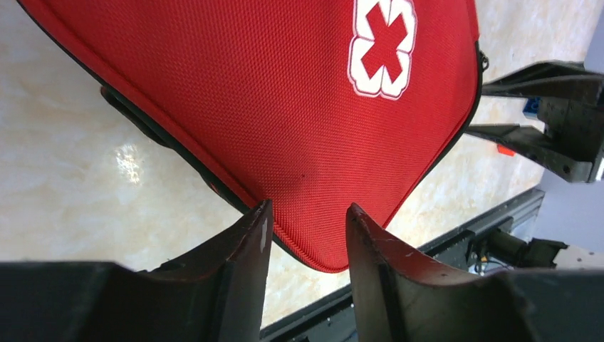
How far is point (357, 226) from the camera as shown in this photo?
11.1 cm

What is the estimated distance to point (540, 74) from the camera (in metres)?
0.295

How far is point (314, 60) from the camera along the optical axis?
0.141 meters

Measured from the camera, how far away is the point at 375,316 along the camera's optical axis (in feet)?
0.248

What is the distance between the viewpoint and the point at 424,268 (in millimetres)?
73

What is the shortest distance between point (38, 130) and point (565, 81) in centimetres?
37.6

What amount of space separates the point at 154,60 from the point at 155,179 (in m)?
0.130

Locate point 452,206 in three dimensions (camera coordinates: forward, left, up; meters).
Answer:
(0.533, -0.253, -0.062)

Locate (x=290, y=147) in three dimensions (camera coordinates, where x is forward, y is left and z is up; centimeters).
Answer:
(14.9, 0.8, 1.1)

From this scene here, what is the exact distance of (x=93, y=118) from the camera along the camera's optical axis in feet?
0.610

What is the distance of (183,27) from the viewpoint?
0.111 m

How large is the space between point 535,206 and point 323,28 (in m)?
0.952

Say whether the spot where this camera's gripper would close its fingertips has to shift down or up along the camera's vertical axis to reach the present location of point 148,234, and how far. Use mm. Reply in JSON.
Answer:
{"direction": "down", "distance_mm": 28}

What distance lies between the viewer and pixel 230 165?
0.138 metres

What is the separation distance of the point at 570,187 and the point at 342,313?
768 mm

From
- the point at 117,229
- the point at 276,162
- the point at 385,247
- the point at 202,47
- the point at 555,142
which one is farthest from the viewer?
the point at 555,142

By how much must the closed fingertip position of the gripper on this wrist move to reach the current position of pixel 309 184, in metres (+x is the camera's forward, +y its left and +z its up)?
(0.014, -0.001, 0.012)

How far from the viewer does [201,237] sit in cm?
25.8

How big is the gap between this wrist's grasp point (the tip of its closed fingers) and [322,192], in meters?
0.024

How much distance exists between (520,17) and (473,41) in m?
0.320

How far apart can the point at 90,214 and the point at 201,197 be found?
0.074m

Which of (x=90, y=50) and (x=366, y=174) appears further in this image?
(x=366, y=174)

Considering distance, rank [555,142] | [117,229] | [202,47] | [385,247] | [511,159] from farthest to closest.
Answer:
[511,159] > [555,142] > [117,229] > [202,47] > [385,247]

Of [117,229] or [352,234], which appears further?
[117,229]

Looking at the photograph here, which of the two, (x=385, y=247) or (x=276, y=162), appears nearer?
(x=385, y=247)

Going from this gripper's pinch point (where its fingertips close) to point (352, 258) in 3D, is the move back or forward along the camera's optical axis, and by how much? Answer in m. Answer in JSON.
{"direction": "back", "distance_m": 0.032}

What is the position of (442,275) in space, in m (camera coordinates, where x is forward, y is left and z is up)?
(0.066, -0.029, -0.022)
